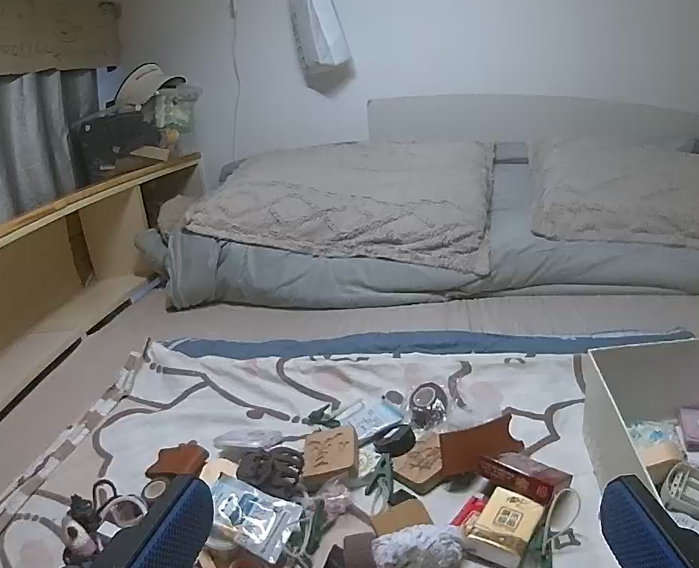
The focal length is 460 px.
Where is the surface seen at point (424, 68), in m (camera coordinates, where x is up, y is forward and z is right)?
(0.612, 1.188, 0.191)

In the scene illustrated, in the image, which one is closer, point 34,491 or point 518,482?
point 518,482

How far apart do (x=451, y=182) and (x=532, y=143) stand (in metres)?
0.296

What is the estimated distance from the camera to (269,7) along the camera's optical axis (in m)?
1.194

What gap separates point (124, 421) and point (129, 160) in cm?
89.5

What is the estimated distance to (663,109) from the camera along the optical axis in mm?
1051

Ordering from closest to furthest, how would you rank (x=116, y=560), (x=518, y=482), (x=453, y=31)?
1. (x=116, y=560)
2. (x=518, y=482)
3. (x=453, y=31)

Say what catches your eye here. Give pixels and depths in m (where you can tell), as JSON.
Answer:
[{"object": "red box", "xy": [517, 476], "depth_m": 0.385}, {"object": "yellow box", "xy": [499, 527], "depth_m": 0.346}, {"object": "white shoe box", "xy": [629, 423]}]

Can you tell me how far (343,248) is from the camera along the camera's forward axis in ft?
3.196

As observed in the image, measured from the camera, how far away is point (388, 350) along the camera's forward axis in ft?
2.257

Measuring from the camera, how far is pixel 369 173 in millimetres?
1095

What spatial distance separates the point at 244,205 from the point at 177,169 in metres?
0.429

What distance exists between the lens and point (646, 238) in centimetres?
82.9

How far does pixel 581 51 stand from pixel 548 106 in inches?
8.09

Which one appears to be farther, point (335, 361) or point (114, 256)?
point (114, 256)

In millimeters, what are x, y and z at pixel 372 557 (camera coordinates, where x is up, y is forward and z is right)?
(-225, 334, 14)

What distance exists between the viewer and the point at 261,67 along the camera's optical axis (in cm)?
127.2

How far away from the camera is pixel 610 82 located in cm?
107.6
